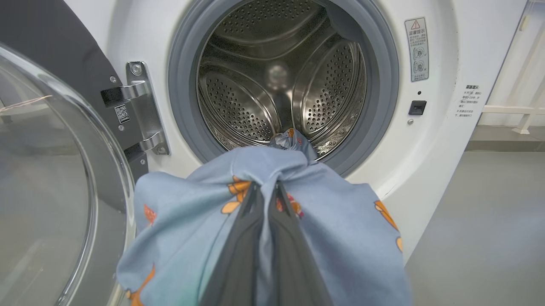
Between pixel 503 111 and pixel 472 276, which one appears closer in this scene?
pixel 472 276

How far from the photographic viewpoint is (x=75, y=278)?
0.204 m

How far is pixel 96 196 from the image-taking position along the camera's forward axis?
8.17 inches

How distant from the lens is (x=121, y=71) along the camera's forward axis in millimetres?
268

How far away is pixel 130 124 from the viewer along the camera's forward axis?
263 millimetres

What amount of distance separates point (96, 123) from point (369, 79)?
333mm

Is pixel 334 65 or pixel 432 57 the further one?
pixel 334 65

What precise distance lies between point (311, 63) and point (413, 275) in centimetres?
63.1

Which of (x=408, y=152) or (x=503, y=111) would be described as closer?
(x=408, y=152)

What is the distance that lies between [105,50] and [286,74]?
0.447 meters

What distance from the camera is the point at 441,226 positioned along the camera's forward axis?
66.8 centimetres

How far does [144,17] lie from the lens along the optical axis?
24.4 cm

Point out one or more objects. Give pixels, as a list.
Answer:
- light-blue garment (341, 221)
- glass-bowled washing machine door (47, 170)

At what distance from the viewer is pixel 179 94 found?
11.49 inches

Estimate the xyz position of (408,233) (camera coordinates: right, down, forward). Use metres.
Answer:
(0.276, 0.170, 0.415)

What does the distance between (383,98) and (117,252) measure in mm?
368

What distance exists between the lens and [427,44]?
0.878 ft

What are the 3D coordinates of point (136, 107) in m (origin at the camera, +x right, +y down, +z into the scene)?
(-0.178, -0.055, 0.273)
